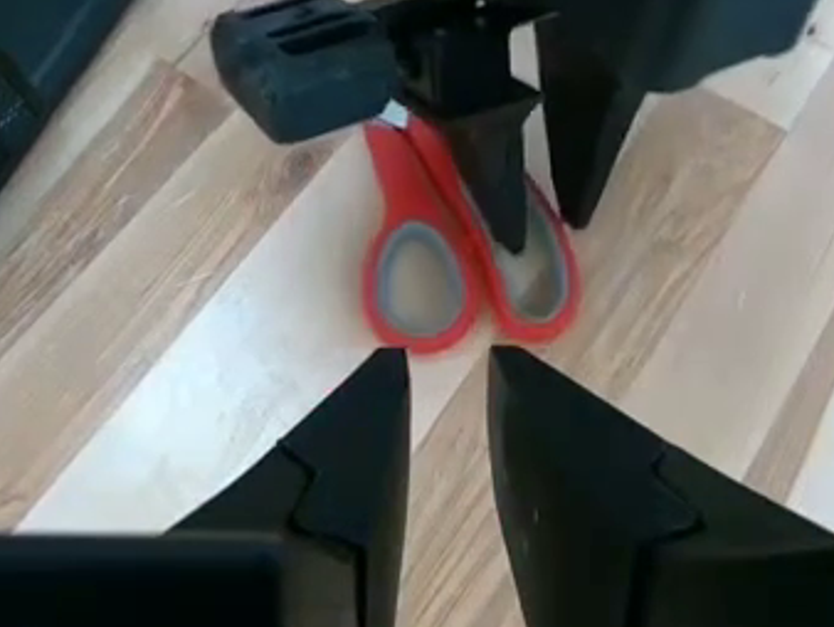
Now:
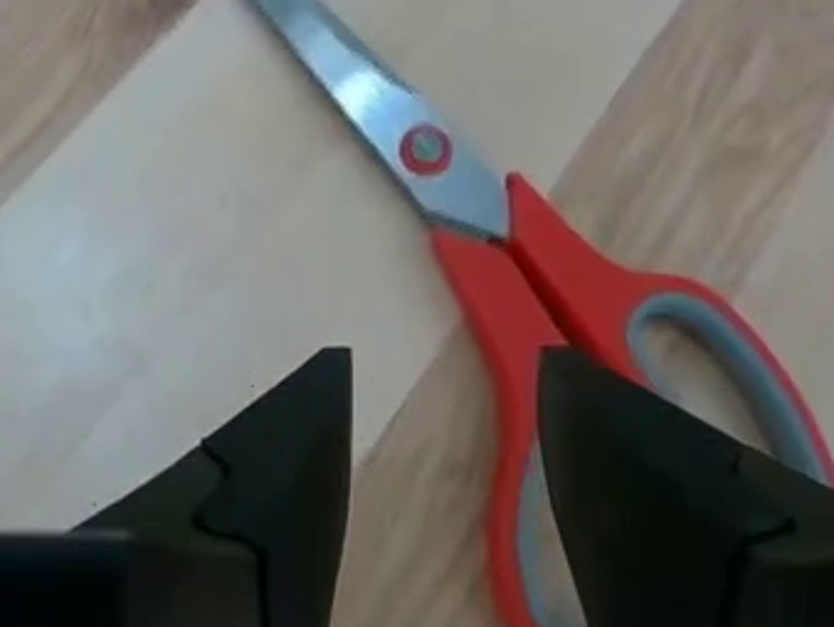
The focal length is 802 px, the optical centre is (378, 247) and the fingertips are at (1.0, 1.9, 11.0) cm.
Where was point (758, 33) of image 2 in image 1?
[681, 164]
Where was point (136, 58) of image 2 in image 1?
[284, 207]
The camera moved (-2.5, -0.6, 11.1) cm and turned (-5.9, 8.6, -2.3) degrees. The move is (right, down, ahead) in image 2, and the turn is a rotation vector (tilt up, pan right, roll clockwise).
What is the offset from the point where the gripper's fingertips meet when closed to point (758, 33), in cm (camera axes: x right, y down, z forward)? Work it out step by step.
Same point in image 1: (681, 164)
Lens distortion: small
Corrected for the turn = (681, 164) rotated by (5.9, -8.6, 2.3) degrees = (558, 94)
Disparity in x = 558 - 758 = -200 px
Pixels from centre = 558 - 378 = 180 px
Depth = (focal length · move right - pixels from centre · move ahead) / disparity = (802 · (-2.5) - 180 · 11.1) / (-200) = (-2005 - 1998) / (-200) = -4003 / (-200) = 20.0 cm
Right of the camera = (x - centre x) · depth / focal length = (758 - 378) · 20.0 / 802 = 9.5 cm
Down from the camera = (y - centre y) · depth / focal length = (33 - 247) · 20.0 / 802 = -5.3 cm
Offset = (right, down, depth) - fingertips = (9.5, -5.3, 20.0) - (1.0, 1.9, 11.0) = (8.5, -7.2, 9.0) cm
Would closing now pinch that exact spot? no
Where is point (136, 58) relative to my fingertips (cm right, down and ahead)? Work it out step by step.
Same point in image 1: (284, 207)
Lens distortion: small
Corrected for the turn = (284, 207) rotated by (5.9, -8.6, 2.3) degrees = (160, 115)
Disparity in y = 115 - 58 = 57 px
Pixels from centre = 115 - 247 = -132 px
Depth = (focal length · move down - pixels from centre · move ahead) / disparity = (802 · (-0.6) - (-132) · 11.1) / 57 = (-481.2 - (-1465.2)) / 57 = 984 / 57 = 17.3 cm
Right of the camera = (x - centre x) · depth / focal length = (136 - 378) · 17.3 / 802 = -5.2 cm
Down from the camera = (y - centre y) · depth / focal length = (58 - 247) · 17.3 / 802 = -4.1 cm
Offset = (right, down, depth) - fingertips = (-5.2, -4.1, 17.3) - (1.0, 1.9, 11.0) = (-6.2, -6.0, 6.3) cm
Would closing now pinch that exact spot? no
